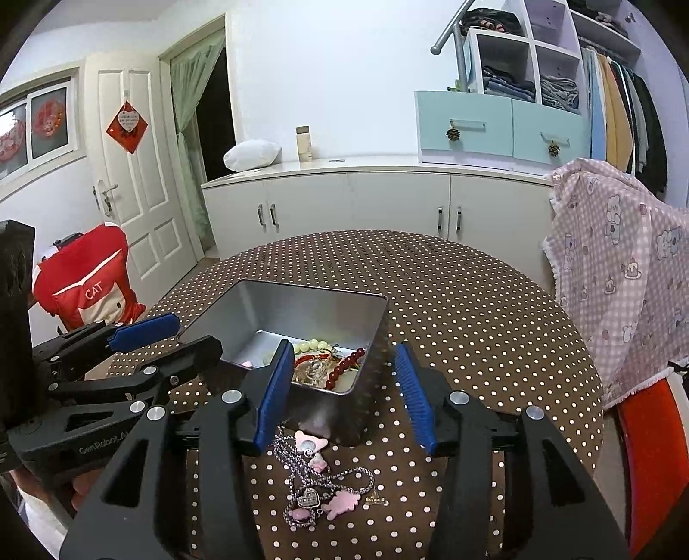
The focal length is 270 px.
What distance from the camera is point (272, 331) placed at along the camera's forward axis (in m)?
0.26

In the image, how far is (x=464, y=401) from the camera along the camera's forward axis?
72 mm

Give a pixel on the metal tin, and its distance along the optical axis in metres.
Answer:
(302, 310), 0.233 metres

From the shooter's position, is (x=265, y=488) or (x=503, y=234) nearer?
(x=265, y=488)

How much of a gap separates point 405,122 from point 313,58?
0.63 meters

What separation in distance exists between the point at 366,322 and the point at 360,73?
4.487 feet

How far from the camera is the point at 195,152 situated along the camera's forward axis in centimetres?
200.6

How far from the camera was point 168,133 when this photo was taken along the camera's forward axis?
1593mm

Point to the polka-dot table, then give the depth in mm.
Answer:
(474, 310), 268 mm

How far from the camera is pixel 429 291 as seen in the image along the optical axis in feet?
1.02

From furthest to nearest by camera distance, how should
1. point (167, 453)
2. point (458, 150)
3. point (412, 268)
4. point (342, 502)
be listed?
point (458, 150)
point (412, 268)
point (342, 502)
point (167, 453)

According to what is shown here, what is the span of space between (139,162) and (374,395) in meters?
2.13

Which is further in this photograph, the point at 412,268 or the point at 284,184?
the point at 284,184

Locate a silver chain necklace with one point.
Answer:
[319, 478]

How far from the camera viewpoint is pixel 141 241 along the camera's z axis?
1505 mm

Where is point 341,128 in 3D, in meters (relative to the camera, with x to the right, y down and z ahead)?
(-0.013, -0.804, 1.238)

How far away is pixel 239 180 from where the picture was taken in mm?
1068

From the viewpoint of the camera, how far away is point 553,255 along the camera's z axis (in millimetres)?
761

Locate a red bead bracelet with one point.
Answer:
(345, 368)

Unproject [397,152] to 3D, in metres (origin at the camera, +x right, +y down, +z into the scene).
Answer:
(0.270, -0.649, 1.218)

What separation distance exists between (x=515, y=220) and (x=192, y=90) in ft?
7.65
